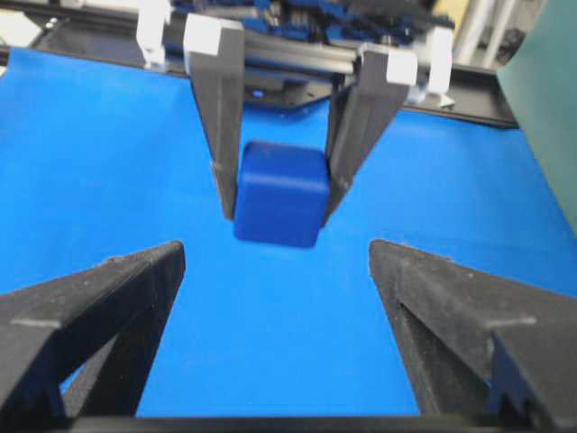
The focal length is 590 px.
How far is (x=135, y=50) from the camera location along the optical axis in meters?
0.812

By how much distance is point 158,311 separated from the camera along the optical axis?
0.449 ft

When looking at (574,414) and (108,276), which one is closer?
(574,414)

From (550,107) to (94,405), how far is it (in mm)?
743

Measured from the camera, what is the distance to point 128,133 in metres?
0.647

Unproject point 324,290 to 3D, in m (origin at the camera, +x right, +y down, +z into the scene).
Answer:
(0.035, 0.059, 0.522)

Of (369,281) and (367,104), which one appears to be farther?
(369,281)

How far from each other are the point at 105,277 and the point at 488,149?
2.281 ft

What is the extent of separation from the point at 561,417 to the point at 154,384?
1.257ft

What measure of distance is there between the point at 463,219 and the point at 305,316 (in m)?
0.233

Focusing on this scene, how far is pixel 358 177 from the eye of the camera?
655 millimetres

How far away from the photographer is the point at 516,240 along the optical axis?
2.014 ft

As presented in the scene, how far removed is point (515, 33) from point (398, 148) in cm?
166.4

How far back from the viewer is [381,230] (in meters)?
0.595

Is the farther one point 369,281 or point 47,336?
point 369,281

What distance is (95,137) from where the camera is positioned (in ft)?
2.078

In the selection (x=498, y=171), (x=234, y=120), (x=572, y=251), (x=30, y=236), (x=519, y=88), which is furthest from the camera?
(x=519, y=88)

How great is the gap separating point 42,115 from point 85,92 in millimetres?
66

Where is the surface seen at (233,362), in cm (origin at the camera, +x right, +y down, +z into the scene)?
(-3.9, 10.7, 45.0)

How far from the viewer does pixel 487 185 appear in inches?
26.77

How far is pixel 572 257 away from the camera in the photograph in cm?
60.7

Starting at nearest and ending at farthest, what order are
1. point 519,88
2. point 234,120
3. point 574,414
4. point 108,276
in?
point 574,414
point 108,276
point 234,120
point 519,88

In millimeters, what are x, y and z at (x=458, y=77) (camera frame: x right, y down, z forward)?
(260, -218, 874)
